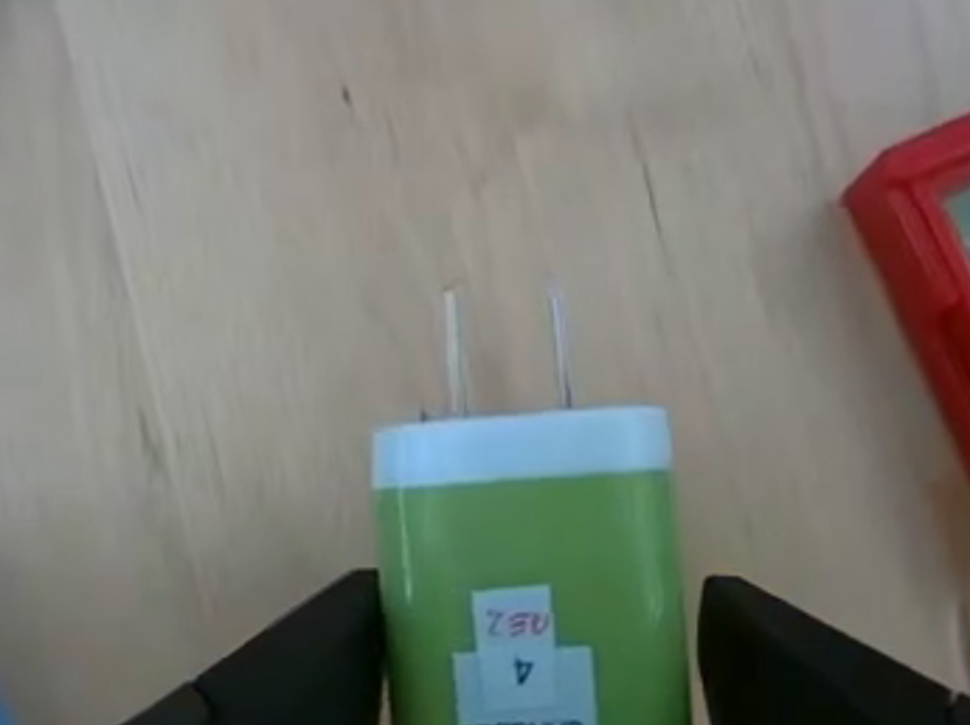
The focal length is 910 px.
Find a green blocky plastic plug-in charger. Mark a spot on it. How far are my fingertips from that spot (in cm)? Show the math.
Where the fingertips would meet: pixel (540, 612), depth ≈ 11.0 cm
Green blocky plastic plug-in charger: pixel (532, 588), depth ≈ 9.0 cm
Ahead = object depth − fingertip depth = 9.0 − 11.0 = -2.0 cm
Right of the fingertips ≈ -0.2 cm
Down from the fingertips ≈ -0.6 cm
Distance = √(ahead² + right² + down²) = √((-2.0)² + (-0.2)² + (-0.6)²) = 2.1 cm
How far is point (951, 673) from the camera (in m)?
0.12
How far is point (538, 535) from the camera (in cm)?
9.0
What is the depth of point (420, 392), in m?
0.12
